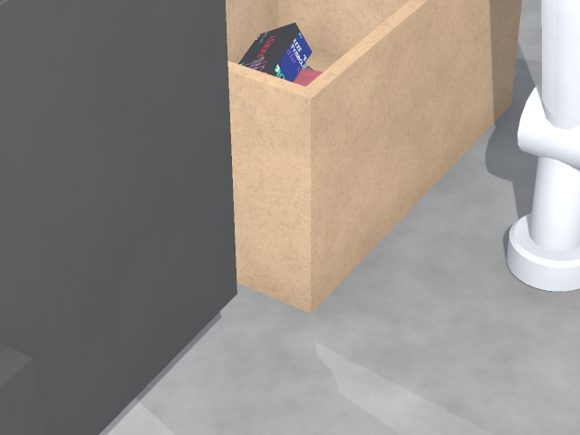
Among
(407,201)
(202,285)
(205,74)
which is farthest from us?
(407,201)

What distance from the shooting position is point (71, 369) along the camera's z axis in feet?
2.75

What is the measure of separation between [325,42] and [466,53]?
272 millimetres

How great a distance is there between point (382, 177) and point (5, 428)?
1.857 ft

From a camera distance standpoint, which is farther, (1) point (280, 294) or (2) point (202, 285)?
(1) point (280, 294)

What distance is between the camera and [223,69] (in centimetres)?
88.4

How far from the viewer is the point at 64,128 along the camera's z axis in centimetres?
75.4

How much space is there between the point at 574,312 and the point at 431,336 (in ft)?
0.43

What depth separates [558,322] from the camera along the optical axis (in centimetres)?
119.0

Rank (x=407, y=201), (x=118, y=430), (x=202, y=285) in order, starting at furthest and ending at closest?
(x=407, y=201) → (x=118, y=430) → (x=202, y=285)

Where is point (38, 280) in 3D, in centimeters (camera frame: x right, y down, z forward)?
(-14.2, 3.6, 77.8)

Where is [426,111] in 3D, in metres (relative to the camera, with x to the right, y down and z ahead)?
(0.126, -0.098, 1.276)

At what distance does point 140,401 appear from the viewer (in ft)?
3.67

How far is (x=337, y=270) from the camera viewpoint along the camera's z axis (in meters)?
1.22

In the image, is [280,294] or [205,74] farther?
[280,294]

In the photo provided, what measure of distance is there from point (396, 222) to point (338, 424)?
0.27m

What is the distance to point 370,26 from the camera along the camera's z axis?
1.50 metres

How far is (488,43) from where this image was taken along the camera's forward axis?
4.435ft

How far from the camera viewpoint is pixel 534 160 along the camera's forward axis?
138.5 centimetres

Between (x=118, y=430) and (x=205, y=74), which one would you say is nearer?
(x=205, y=74)

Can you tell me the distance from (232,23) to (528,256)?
45.9cm

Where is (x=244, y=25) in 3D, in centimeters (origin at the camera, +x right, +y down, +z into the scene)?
(-5.0, -21.0, 151.1)

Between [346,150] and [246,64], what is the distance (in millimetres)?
292
